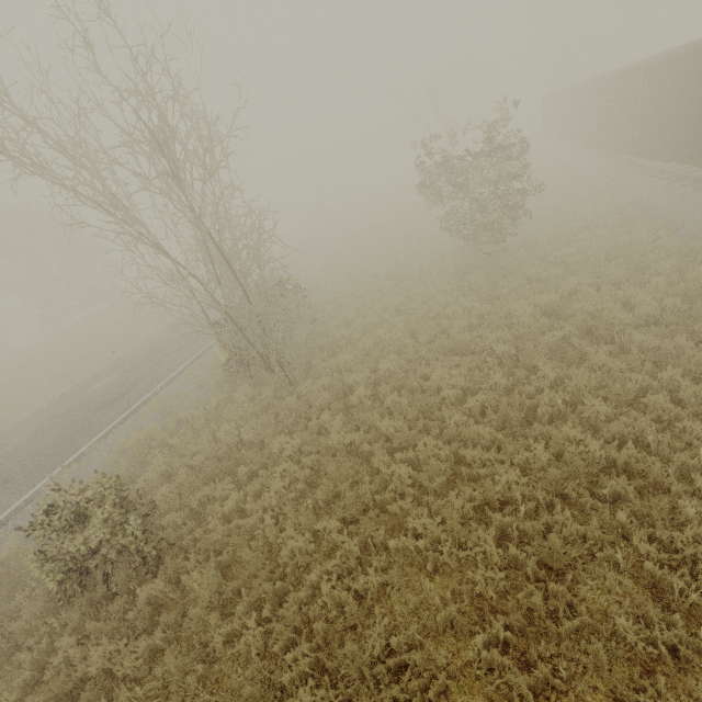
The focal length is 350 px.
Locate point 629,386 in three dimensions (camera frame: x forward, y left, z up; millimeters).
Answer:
(6977, -5527, -709)

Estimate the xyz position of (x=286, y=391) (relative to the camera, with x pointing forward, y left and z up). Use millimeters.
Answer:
(11023, 2015, -1257)

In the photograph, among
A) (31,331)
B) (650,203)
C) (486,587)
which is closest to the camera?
(486,587)

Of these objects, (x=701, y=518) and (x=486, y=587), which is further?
(x=701, y=518)

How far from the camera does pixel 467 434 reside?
6.85 meters

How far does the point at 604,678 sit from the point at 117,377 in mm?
18679

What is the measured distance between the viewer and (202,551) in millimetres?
6605

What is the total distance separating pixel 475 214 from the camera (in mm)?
13555

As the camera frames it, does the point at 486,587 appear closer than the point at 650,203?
Yes

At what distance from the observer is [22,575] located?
7.22 m

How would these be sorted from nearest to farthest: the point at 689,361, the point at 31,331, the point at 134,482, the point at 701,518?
the point at 701,518, the point at 689,361, the point at 134,482, the point at 31,331

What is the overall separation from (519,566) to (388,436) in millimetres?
3426

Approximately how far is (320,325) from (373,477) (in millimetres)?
8316

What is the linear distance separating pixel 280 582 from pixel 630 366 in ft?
26.1

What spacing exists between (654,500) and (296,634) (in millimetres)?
5392

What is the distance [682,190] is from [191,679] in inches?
851

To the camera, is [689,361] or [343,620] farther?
[689,361]

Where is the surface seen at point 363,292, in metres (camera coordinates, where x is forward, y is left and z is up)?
(16.95, -0.61, 2.83)

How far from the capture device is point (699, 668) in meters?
3.76

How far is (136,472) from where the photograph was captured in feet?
32.3

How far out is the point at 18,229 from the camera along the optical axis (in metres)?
28.8

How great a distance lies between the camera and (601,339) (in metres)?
8.71

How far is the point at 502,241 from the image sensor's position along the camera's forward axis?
13875 mm
